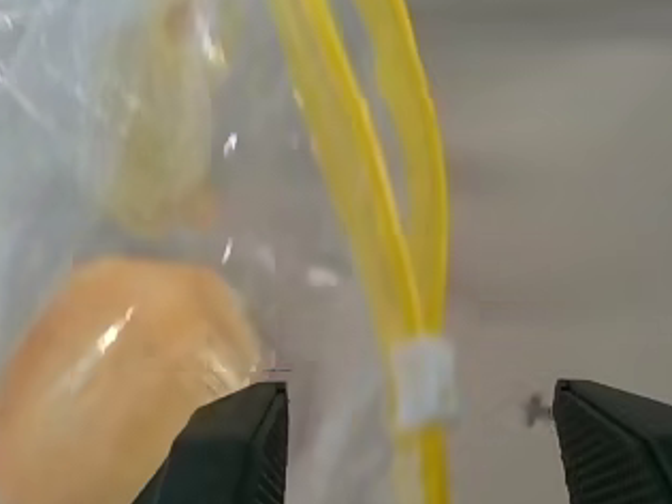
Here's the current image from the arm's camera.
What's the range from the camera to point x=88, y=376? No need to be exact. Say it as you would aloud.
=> one hundred eighty-five millimetres
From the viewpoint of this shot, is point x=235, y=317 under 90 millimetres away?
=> no
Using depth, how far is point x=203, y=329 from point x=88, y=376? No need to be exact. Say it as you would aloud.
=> twenty-seven millimetres
